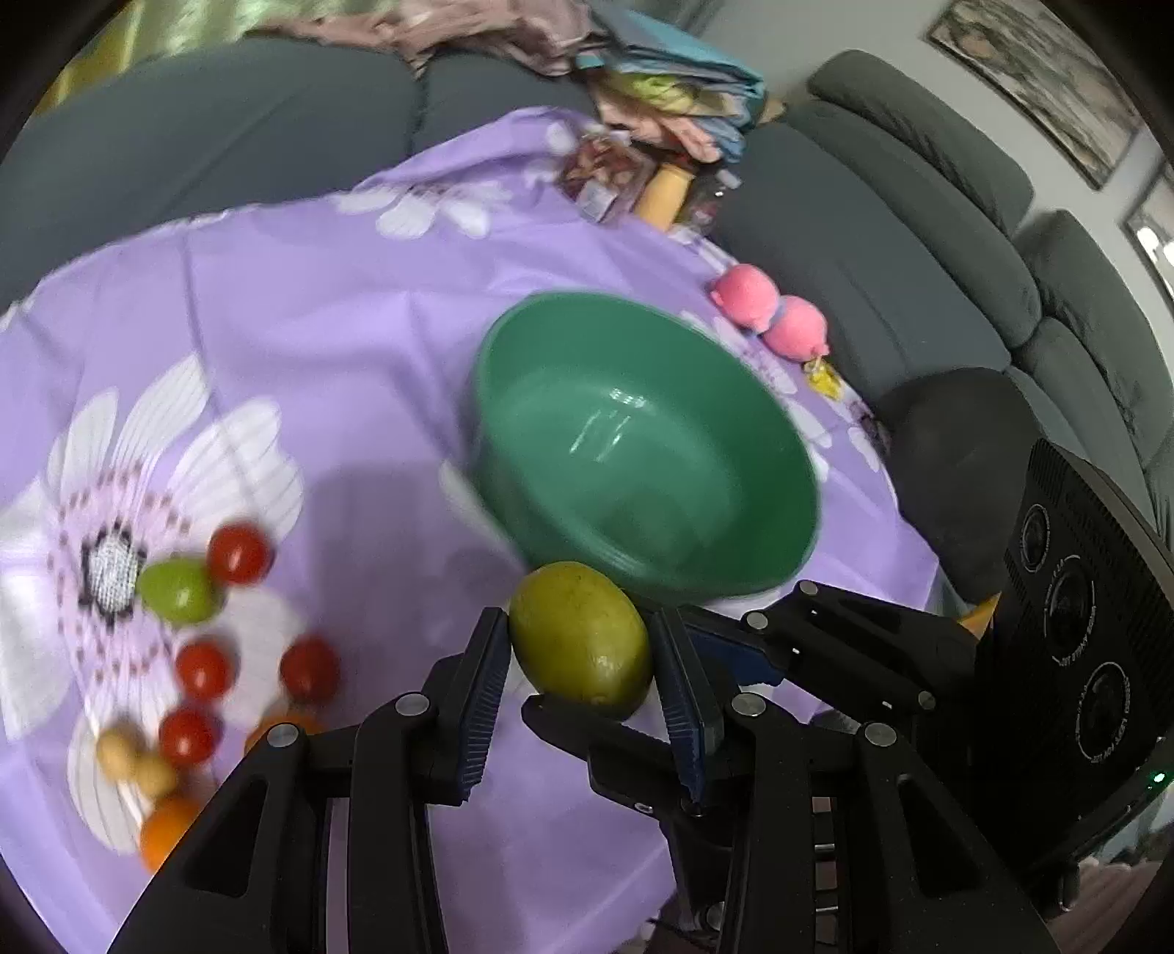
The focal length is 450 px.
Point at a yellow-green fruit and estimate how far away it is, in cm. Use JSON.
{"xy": [580, 637], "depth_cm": 10.3}
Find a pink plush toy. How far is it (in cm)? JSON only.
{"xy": [743, 293], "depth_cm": 51.4}
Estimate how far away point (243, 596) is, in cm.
16.5
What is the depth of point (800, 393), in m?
0.542
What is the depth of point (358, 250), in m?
0.313
